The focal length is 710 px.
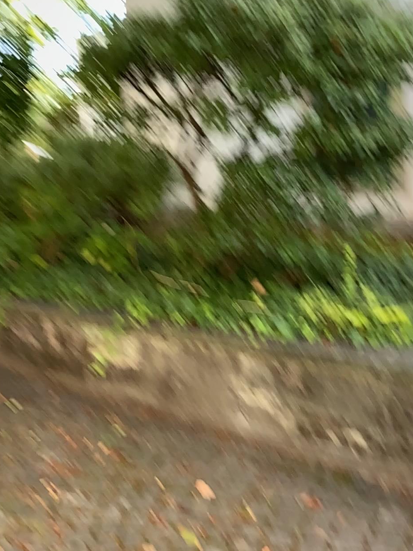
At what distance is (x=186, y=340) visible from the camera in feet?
10.8

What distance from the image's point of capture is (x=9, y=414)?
11.3 ft

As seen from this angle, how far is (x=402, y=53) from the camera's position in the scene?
2812 millimetres

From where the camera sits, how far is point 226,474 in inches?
110

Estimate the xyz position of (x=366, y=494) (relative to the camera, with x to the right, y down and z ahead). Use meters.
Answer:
(0.56, 0.77, 2.58)

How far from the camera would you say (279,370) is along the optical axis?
2.90 m

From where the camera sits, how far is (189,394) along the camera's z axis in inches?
128

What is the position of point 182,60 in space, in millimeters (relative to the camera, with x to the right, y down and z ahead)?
(-110, -992, 3197)

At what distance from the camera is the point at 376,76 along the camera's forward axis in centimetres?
275

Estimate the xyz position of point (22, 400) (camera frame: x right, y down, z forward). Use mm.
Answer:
(-914, 618, 3597)

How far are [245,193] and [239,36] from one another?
69cm

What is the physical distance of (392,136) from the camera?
111 inches

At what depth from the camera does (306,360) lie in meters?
2.81

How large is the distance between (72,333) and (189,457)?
3.92 feet
